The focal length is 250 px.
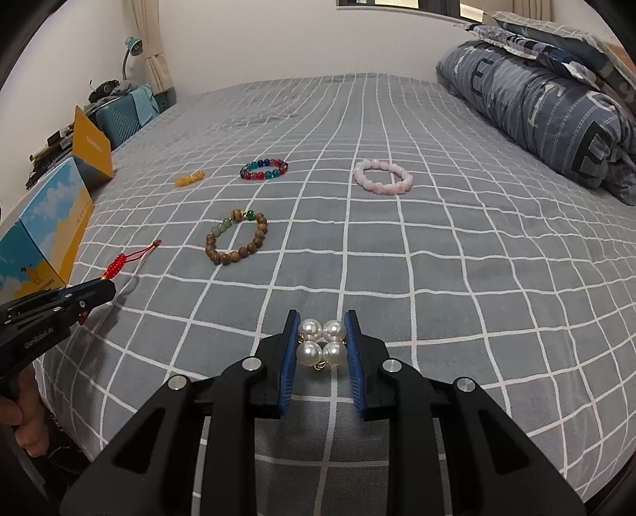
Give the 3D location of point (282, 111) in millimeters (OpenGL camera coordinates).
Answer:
(-126, 448, -639)

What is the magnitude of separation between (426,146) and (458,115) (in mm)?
446

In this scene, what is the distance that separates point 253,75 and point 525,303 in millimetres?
1348

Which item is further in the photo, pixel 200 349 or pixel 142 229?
pixel 142 229

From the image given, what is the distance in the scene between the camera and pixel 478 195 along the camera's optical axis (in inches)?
9.33

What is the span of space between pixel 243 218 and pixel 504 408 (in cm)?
25.6

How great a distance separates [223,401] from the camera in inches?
2.18

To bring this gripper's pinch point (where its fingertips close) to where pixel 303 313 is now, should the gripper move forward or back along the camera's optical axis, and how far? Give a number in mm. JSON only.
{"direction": "forward", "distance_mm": 22}

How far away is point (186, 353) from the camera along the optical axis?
12.7 cm

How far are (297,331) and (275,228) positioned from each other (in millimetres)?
121

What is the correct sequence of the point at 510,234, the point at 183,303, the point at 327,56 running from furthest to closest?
the point at 327,56, the point at 510,234, the point at 183,303

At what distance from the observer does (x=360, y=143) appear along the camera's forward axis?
14.65 inches

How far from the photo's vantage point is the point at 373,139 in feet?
1.304

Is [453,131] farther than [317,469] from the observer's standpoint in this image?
Yes

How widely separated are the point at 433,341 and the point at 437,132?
0.498 meters

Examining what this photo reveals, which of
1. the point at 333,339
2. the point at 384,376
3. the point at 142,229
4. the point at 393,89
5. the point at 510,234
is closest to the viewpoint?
the point at 384,376

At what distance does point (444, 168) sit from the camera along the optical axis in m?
0.291

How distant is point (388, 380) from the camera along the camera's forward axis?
0.069 m

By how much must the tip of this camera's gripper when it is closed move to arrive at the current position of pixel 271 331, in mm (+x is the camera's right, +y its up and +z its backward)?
(-33, -8, -12)

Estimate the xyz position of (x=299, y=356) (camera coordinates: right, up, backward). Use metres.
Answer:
(-0.011, -0.044, -0.105)

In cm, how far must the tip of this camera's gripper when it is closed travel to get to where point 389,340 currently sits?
4.0

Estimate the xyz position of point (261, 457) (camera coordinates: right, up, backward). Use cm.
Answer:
(-3.1, -9.8, -8.8)

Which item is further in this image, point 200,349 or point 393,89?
point 393,89

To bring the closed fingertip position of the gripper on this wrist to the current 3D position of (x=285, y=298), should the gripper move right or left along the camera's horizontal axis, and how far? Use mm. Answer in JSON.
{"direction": "left", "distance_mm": 27}

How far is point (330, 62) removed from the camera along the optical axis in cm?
87.4

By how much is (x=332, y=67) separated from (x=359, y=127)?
740 millimetres

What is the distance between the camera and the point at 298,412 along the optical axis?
0.107 meters
